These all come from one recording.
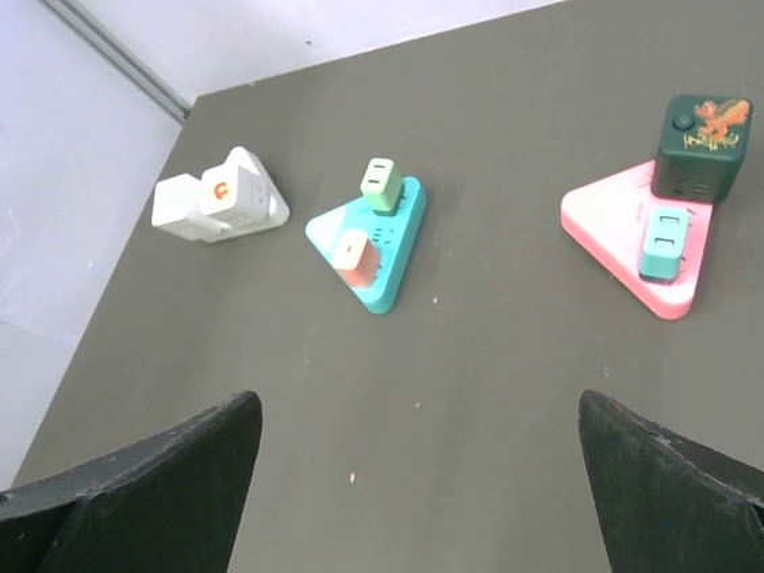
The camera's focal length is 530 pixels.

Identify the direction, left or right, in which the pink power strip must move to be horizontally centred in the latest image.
Left.
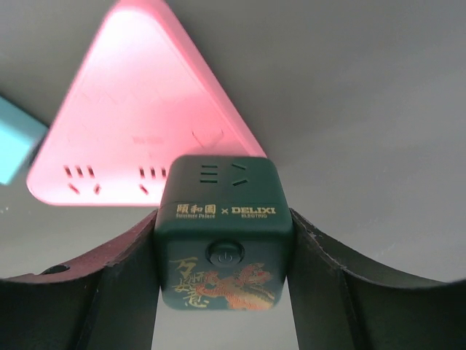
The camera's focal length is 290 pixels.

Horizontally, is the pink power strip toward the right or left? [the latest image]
Left.
